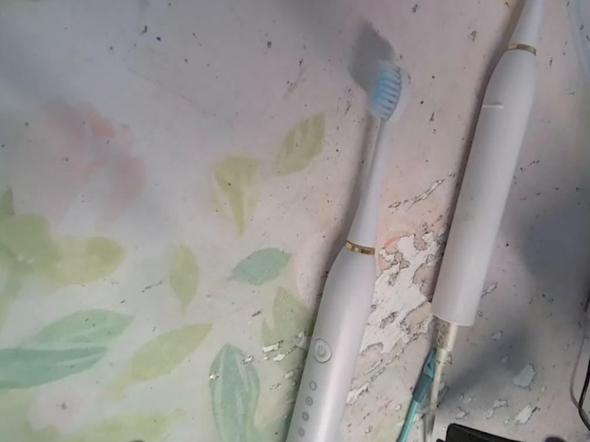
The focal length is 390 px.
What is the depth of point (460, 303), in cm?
22.4
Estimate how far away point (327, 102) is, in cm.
17.2
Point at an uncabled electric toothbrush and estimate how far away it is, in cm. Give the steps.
Position in the image: (350, 284)
Edge pixels: (323, 291), (371, 303)
Size in the image = √((371 - 323)² + (303 - 291)²) = 49 px
Actual size ≈ 2.3 cm
Depth = focal length × actual size / size in the image = 390 × 2.3 / 49 = 18.3 cm
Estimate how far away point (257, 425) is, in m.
0.196
